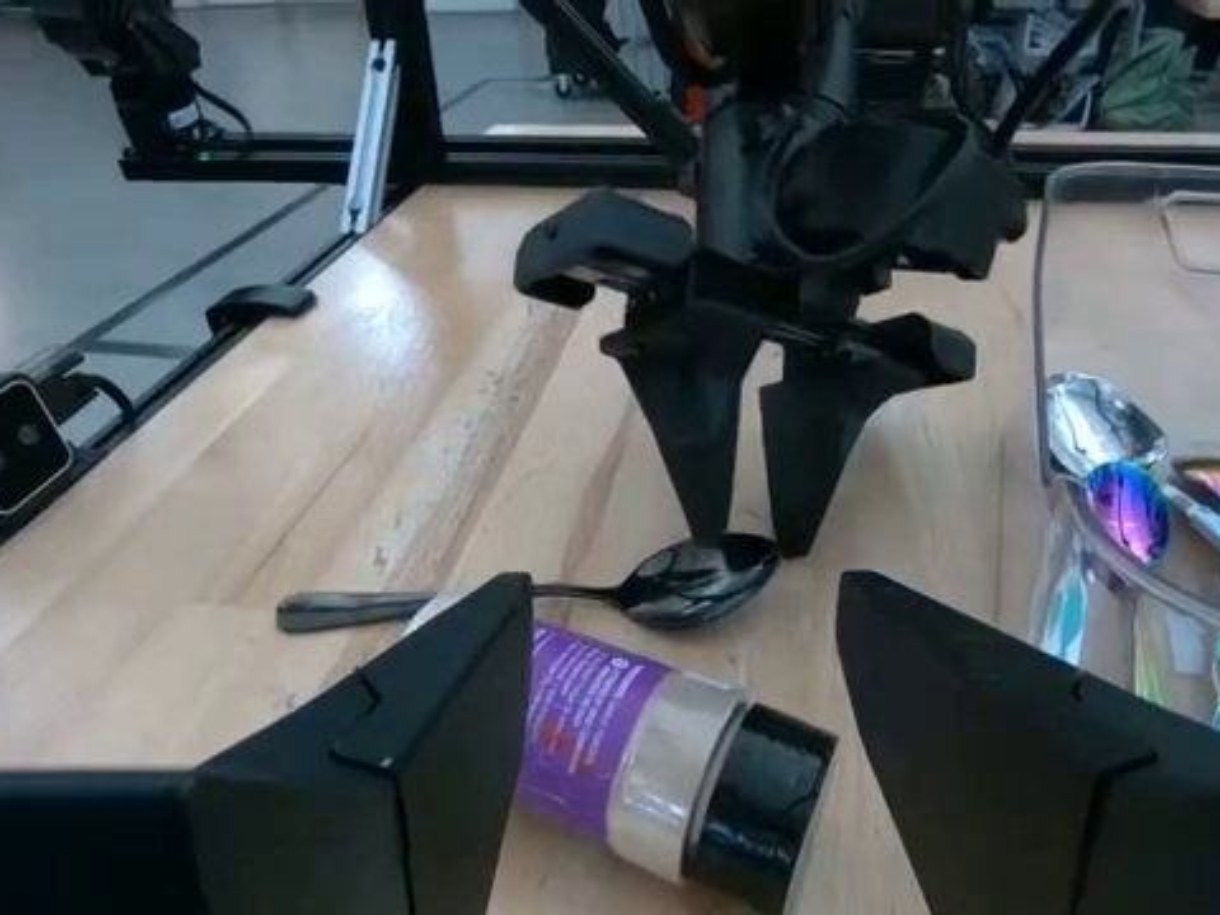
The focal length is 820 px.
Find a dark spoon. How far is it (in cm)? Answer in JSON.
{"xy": [692, 583], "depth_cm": 26.9}
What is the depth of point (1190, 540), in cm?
28.1
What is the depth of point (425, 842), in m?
0.06
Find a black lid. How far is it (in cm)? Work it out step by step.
Pixel: (743, 855)
Edge pixels: (714, 791), (809, 826)
Apparent span = sqrt((809 - 714)^2 + (826 - 791)^2) = 101 px
Actual span: about 2.1 cm
Depth = focal length * actual span / apparent span = 820 * 2.1 / 101 = 17.0 cm
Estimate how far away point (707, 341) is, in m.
0.26
